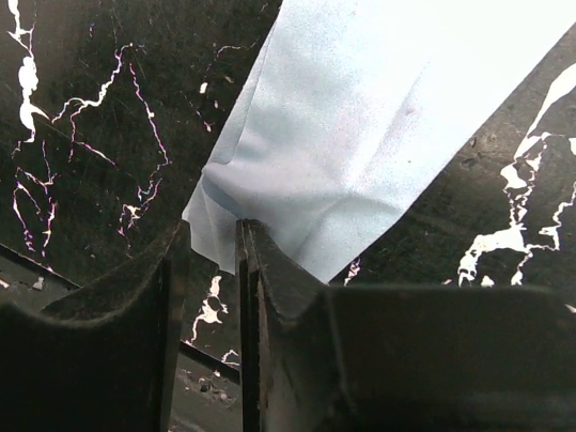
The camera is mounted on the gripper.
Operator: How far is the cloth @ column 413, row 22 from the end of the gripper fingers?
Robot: 0.089m
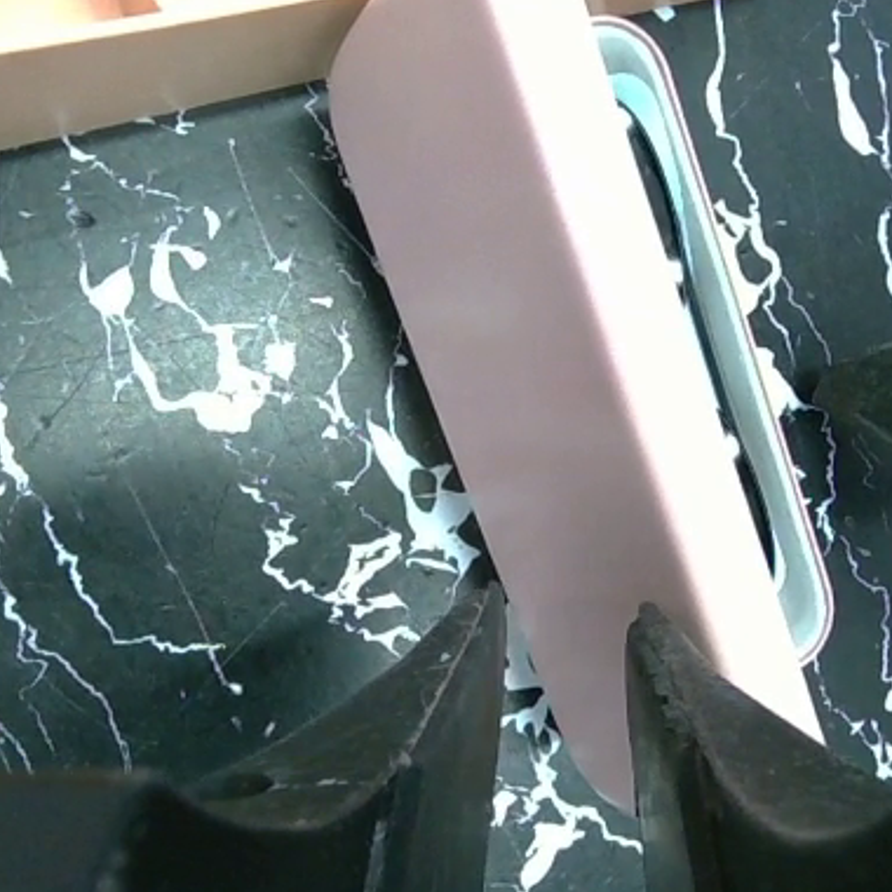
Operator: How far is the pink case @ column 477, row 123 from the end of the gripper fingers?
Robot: 0.078m
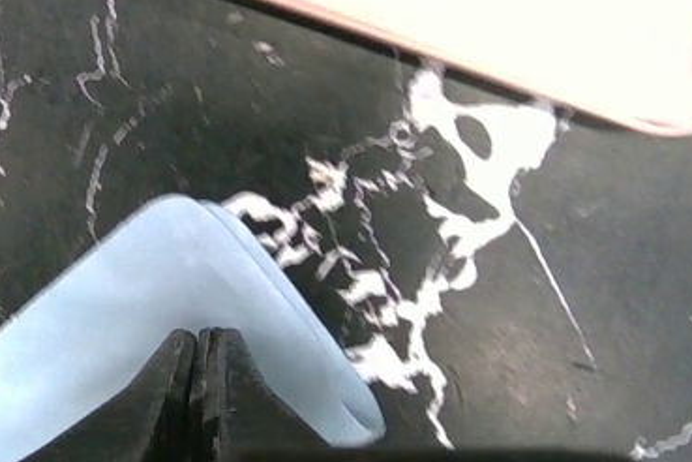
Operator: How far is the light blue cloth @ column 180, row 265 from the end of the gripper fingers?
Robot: 0.016m
